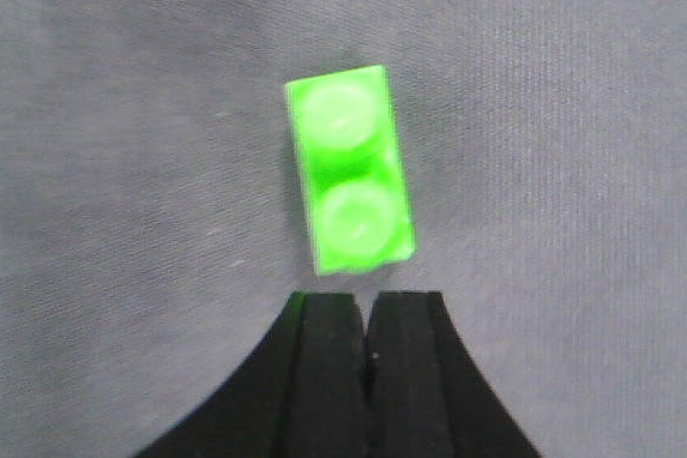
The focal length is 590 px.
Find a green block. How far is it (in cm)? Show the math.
Pixel: (341, 113)
Endpoints: (333, 74), (367, 270)
Size in the image = √((367 - 333)² + (270 - 74)²) = 199 px
Actual size ≈ 6.2 cm
Depth = focal length · actual size / size in the image = 590 · 6.2 / 199 = 18.4 cm
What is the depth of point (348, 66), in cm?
22.8
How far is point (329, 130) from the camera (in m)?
0.181
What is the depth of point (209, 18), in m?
0.225
